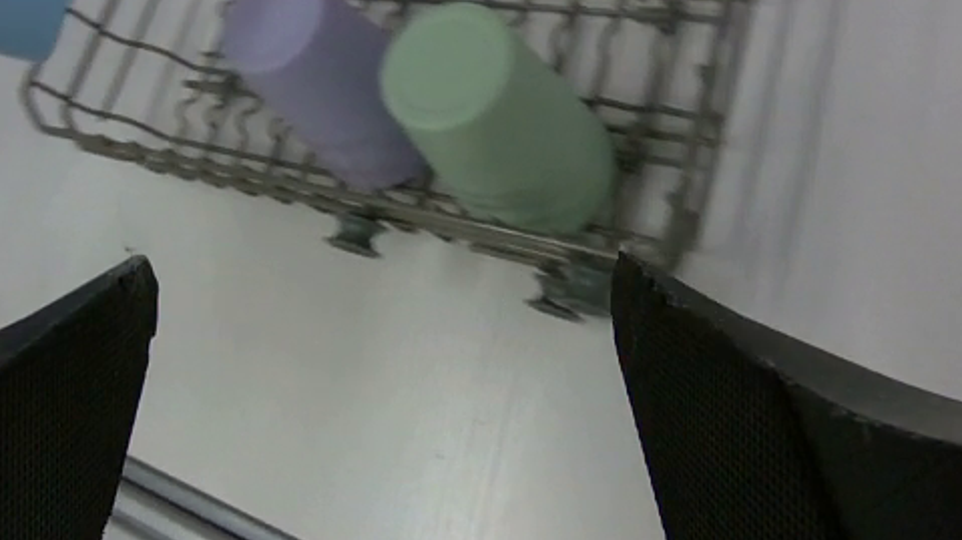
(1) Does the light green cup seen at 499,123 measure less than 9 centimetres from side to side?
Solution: yes
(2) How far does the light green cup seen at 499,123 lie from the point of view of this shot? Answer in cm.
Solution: 31.6
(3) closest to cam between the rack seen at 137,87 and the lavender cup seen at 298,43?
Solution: lavender cup
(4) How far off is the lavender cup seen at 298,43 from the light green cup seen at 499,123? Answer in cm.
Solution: 10.7
